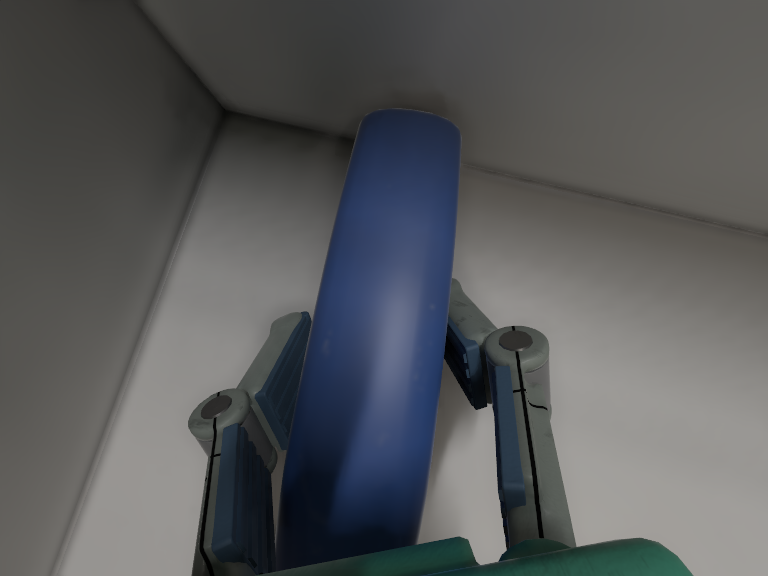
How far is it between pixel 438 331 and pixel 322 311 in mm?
30

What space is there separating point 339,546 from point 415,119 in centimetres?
11.5

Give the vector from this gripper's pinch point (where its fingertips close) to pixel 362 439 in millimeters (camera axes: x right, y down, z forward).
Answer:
(-1, 18, -42)

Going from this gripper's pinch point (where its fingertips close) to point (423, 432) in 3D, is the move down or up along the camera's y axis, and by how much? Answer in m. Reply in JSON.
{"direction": "down", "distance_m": 0.017}

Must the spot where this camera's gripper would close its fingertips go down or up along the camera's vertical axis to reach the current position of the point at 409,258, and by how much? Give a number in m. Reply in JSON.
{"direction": "up", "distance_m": 0.025}

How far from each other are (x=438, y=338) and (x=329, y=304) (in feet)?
0.095

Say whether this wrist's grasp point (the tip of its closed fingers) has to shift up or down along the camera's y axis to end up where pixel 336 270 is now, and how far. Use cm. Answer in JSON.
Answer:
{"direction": "up", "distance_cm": 2.2}

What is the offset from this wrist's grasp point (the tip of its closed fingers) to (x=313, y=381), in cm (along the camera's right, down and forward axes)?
(-1.3, 0.5, -3.8)

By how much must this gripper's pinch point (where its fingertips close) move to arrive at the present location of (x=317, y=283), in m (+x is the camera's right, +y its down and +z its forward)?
(-0.023, -0.019, 0.026)

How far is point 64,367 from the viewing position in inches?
4.89

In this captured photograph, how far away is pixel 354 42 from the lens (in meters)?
0.104

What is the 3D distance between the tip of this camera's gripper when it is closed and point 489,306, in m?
0.050

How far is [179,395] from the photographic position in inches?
5.89

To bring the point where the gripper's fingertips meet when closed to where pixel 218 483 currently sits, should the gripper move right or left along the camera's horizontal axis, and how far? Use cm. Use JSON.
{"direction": "left", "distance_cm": 2.9}

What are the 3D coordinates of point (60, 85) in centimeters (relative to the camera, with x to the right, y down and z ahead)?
(-8.9, -5.6, 10.0)

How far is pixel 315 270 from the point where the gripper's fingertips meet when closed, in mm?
44

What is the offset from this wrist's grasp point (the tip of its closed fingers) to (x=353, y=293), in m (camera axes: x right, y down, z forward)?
(-0.003, -0.016, -0.034)

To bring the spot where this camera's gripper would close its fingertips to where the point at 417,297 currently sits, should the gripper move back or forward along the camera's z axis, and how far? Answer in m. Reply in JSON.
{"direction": "back", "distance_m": 0.034}

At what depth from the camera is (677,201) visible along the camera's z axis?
5.28 inches

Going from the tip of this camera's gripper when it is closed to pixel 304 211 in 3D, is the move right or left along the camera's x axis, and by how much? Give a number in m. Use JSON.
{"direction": "left", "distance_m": 0.030}
